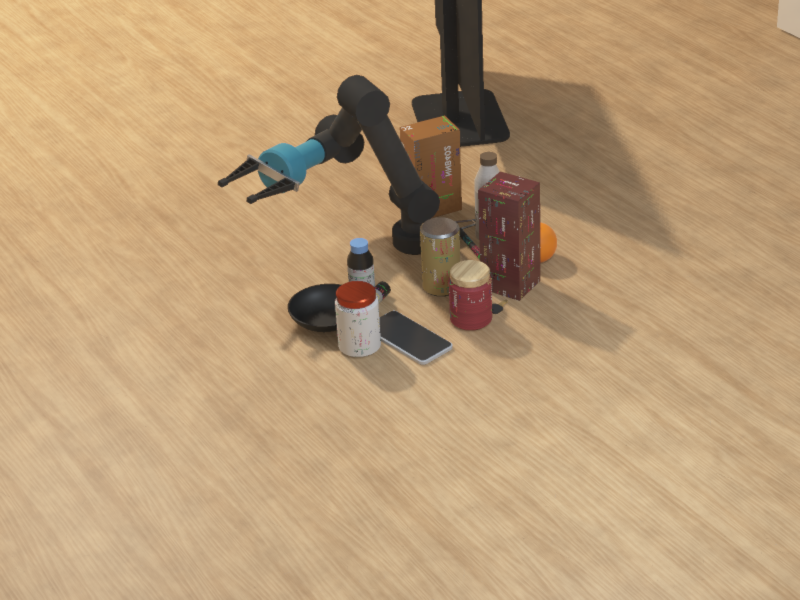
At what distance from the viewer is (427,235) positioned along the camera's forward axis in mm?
2899

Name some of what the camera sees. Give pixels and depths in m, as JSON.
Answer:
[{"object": "monitor", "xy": [465, 73], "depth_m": 3.311}, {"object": "box", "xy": [436, 159], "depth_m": 3.115}]

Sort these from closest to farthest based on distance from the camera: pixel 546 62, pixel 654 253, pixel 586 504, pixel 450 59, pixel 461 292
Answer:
1. pixel 586 504
2. pixel 461 292
3. pixel 654 253
4. pixel 450 59
5. pixel 546 62

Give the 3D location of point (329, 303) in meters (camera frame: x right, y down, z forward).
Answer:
(-0.119, 0.006, 2.946)

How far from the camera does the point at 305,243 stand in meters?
3.124

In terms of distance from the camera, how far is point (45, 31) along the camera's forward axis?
3.936 meters

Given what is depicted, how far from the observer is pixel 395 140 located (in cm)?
294.9

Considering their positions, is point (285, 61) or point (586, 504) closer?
point (586, 504)

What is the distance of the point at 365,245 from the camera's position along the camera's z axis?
114.76 inches

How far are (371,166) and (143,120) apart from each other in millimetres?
521

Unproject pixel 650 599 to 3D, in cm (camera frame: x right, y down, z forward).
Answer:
(33.4, 40.0, 232.8)

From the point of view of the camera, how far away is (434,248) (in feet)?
9.528

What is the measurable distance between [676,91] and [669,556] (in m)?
1.404

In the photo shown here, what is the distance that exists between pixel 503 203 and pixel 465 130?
23.94 inches

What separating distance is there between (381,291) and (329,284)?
89 mm

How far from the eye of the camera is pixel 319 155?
118.28 inches

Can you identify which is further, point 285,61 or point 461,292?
point 285,61

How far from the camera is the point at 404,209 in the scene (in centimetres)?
302.7
